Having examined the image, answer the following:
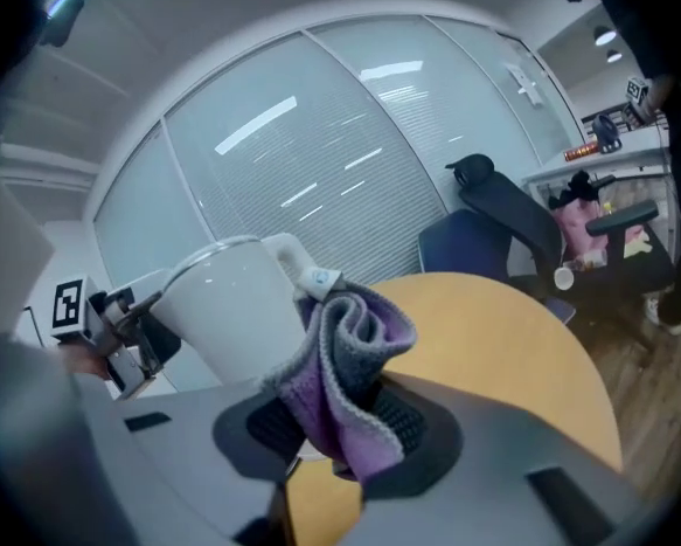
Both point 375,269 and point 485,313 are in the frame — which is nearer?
point 485,313

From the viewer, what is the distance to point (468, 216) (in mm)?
697

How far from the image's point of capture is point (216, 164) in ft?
2.426

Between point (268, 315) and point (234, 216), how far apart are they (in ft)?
2.743

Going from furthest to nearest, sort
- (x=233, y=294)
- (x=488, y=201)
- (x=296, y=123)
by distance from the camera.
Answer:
1. (x=296, y=123)
2. (x=488, y=201)
3. (x=233, y=294)

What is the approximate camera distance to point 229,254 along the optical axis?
15.0 cm

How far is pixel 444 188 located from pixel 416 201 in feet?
0.601

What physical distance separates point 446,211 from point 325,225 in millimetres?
629

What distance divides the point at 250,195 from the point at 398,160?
747 millimetres

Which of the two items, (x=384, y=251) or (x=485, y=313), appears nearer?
(x=485, y=313)

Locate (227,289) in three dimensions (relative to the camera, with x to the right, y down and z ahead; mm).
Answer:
(-102, 14, 143)

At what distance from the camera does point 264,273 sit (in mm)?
177

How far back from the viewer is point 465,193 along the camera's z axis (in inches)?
24.49

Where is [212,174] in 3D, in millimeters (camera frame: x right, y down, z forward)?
(-674, -520, 746)

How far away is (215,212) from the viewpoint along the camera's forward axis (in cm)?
77.5

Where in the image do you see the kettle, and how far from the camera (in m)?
(230, 312), 0.141 m

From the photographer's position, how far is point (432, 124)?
74.4 cm

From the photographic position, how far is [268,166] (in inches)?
29.79
